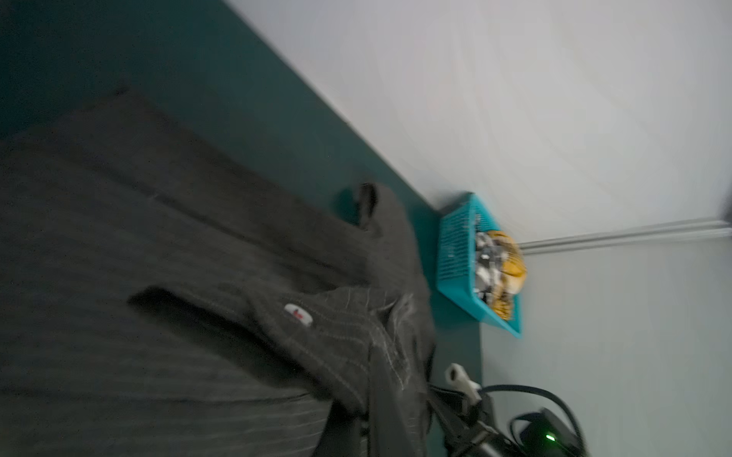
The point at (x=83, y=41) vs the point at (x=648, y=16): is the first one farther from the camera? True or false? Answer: false
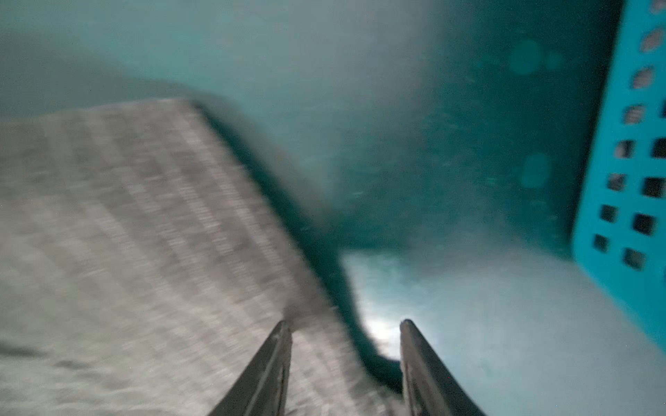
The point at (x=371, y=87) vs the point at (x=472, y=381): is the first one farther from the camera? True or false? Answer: false
